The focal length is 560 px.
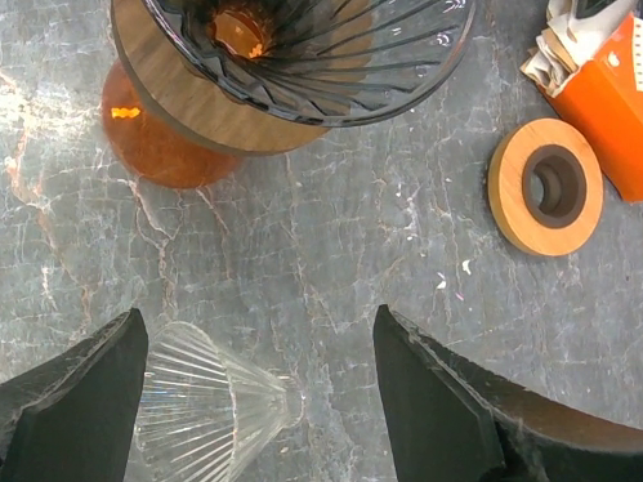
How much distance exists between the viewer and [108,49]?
314mm

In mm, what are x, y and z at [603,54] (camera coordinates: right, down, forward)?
(194, -129, 411)

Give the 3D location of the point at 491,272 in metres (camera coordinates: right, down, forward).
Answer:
(0.124, 0.024, 0.425)

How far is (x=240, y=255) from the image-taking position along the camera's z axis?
0.342m

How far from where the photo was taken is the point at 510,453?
7.0 centimetres

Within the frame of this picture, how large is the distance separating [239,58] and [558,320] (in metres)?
0.357

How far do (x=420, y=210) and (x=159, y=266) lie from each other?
0.186 metres

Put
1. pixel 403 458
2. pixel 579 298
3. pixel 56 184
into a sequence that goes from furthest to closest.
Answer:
pixel 579 298, pixel 56 184, pixel 403 458

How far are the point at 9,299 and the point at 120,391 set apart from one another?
0.687 ft

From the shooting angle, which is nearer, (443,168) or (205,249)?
(205,249)

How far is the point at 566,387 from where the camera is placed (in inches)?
17.83

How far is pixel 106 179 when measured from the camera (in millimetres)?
309

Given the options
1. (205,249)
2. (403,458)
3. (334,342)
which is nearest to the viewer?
(403,458)

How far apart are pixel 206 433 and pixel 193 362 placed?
1.73 inches

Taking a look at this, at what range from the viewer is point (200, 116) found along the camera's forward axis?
0.192 m

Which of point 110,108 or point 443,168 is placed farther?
point 443,168

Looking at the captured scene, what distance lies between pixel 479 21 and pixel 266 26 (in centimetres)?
26.4

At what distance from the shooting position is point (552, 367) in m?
0.447

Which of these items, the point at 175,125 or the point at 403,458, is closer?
the point at 403,458

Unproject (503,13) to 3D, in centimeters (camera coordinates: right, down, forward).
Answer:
(13.6, -17.2, 44.1)

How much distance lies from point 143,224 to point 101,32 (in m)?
0.113

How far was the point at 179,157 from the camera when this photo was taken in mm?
320

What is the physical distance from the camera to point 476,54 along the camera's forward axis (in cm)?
42.8
